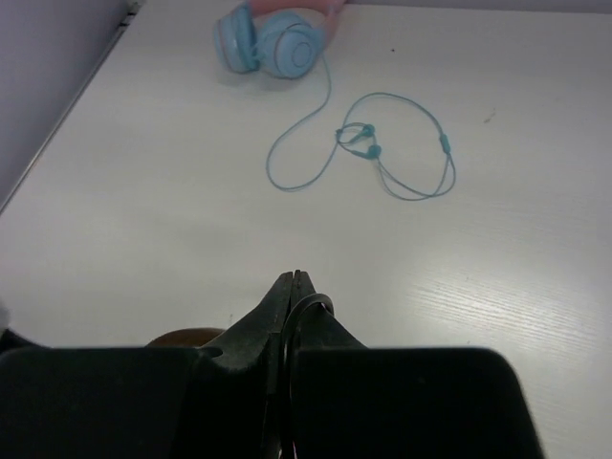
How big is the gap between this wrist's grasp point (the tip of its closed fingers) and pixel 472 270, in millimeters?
296

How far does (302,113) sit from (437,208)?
228 mm

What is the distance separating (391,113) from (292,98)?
144 millimetres

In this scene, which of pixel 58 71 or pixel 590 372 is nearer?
pixel 590 372

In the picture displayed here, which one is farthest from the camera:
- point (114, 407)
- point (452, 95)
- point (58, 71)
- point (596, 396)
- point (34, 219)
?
point (58, 71)

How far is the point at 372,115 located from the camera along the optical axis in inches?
19.46

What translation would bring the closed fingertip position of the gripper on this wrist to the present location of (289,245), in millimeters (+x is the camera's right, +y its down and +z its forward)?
(-17, -4, 296)

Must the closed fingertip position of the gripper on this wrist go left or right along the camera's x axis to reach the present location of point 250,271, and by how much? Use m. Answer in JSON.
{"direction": "left", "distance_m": 0.062}

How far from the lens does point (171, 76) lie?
614 mm

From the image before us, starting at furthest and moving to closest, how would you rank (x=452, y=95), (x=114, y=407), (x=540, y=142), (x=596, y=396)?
(x=452, y=95) → (x=540, y=142) → (x=596, y=396) → (x=114, y=407)

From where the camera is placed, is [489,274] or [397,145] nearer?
[489,274]

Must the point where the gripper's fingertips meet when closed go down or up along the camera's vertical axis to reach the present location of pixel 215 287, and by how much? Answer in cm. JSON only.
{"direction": "down", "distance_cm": 4.6}

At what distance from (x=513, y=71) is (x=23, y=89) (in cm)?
75.0

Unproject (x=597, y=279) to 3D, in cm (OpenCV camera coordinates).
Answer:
(27.7, 4.6, 35.8)

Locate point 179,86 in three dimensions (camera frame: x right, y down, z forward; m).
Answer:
(-0.205, -0.232, 0.600)

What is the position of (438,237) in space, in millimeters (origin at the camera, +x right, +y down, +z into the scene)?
(141, 6, 409)

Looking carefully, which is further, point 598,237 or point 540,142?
point 540,142

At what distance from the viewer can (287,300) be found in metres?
0.112

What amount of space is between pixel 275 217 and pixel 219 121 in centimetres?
18.9

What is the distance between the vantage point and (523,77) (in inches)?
18.38

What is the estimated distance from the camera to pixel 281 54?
0.495 m

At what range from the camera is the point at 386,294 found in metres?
0.397

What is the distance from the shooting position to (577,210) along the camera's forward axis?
388 mm

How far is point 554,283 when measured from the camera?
0.365 meters

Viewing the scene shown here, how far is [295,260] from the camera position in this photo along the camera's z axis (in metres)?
0.436

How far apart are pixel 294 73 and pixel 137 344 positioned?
404mm

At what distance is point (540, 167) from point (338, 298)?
0.268 m
